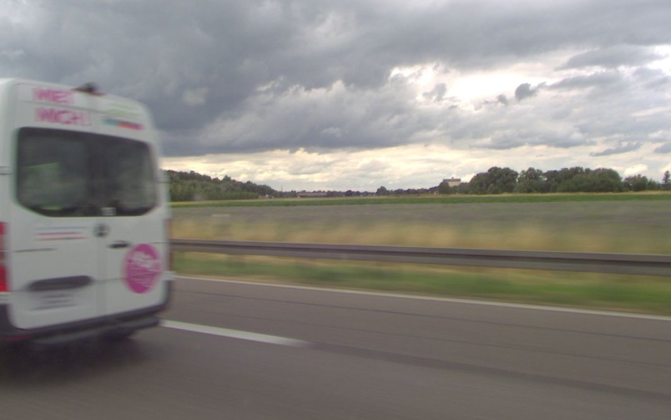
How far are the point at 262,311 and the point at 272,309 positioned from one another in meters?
0.17

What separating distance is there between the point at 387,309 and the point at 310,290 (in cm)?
234

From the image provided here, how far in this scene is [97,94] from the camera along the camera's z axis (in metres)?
4.20

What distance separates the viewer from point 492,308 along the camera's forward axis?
827 cm

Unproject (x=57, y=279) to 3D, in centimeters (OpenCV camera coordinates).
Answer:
(-202, 49, 394)

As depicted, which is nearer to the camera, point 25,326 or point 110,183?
point 25,326

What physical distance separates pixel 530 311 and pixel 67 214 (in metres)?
6.43

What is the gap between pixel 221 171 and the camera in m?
5.35

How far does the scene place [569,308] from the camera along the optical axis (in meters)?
8.26

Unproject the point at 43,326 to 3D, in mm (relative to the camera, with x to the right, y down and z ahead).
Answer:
(-2132, 815, 3939)

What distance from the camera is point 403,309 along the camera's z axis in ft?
26.6

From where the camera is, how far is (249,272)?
39.4 ft

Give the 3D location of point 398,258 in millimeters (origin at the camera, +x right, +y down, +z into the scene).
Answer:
(1177, 873, 10216)

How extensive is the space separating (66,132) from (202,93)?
1.54 metres

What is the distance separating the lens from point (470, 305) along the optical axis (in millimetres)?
8439

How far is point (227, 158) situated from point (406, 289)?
5279mm

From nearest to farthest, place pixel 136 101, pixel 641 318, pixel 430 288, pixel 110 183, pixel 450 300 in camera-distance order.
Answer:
pixel 136 101 < pixel 110 183 < pixel 641 318 < pixel 450 300 < pixel 430 288

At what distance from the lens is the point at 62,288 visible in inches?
155

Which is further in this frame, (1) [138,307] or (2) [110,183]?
(2) [110,183]

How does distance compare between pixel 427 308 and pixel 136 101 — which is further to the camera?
pixel 427 308

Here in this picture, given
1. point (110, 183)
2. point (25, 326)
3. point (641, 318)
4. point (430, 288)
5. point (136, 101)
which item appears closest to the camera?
point (25, 326)

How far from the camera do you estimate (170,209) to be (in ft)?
15.0

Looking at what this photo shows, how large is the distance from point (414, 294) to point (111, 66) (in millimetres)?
6599
